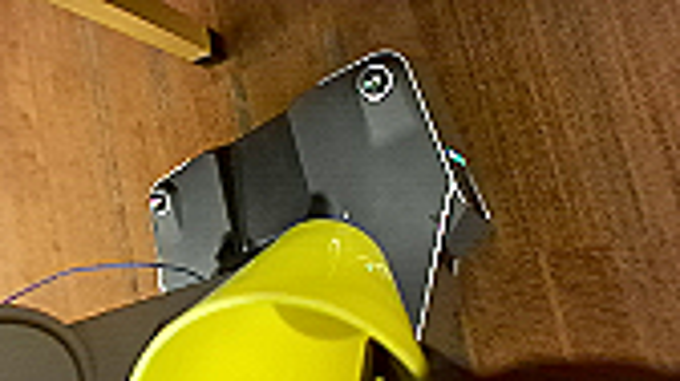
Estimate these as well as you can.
1. How far away does the spot at <597, 184> sit from the point where this was shot? Tell me briefly.
Around 692 mm.
2. What distance separates the spot at <516, 22> from the camera? Tell me briefly.
Around 744 mm.
3. which is deeper the spot at <609, 269> or the spot at <127, 91>
Answer in a sentence.
The spot at <127, 91> is further.
4. How far does the camera sit from the spot at <285, 38>? Tell me briefly.
985 mm or so.
5. What distance separates the spot at <329, 111> from the camera? Tell me briefly.
Approximately 615 mm.
6. What distance is the spot at <62, 350> from the camera at? Tell me briefly.
Close to 266 mm.
7. How long would a straight line from the spot at <597, 184> to the spot at <285, 38> be? Tell me briefly.
Around 803 mm, point to point.
